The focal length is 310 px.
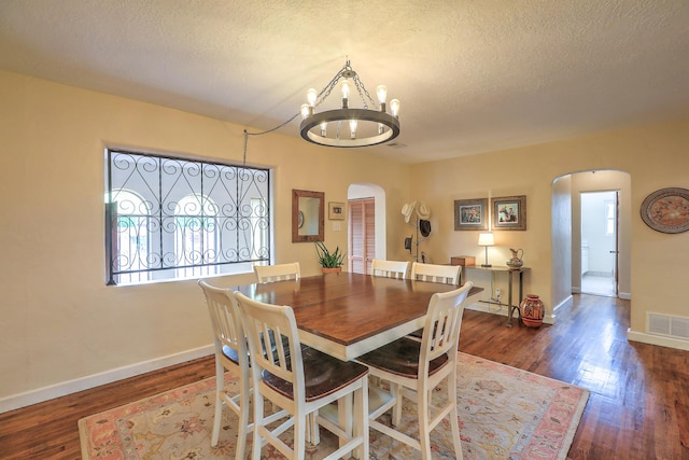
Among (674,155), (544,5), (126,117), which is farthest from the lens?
(674,155)

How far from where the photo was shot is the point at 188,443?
74.2 inches

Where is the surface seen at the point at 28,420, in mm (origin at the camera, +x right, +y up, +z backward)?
(-2166, -1306, -2129)

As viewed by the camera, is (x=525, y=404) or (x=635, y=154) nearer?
(x=525, y=404)

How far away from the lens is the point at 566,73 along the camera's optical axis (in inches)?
89.7

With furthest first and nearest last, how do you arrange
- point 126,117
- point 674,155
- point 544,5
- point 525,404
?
point 674,155 → point 126,117 → point 525,404 → point 544,5

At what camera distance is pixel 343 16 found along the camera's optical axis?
1.67m

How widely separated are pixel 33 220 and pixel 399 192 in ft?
14.9

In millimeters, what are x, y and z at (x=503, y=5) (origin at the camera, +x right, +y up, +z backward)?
(819, 1155, -1603)

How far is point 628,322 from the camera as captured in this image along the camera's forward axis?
417 cm

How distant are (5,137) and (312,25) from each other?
2.36 meters

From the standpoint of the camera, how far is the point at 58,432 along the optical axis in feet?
6.57

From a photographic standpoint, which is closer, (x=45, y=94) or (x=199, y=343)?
(x=45, y=94)

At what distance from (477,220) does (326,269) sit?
250 centimetres

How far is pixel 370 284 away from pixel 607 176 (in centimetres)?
567

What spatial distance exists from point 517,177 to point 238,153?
3758mm

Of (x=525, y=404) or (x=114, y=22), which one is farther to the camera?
(x=525, y=404)

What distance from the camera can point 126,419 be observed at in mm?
2115

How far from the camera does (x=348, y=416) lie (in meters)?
1.64

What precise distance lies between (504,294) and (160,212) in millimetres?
4577

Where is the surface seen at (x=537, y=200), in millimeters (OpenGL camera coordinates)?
(2639, 397, -4242)

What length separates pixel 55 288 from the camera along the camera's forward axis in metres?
2.43

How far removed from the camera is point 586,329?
12.9 ft
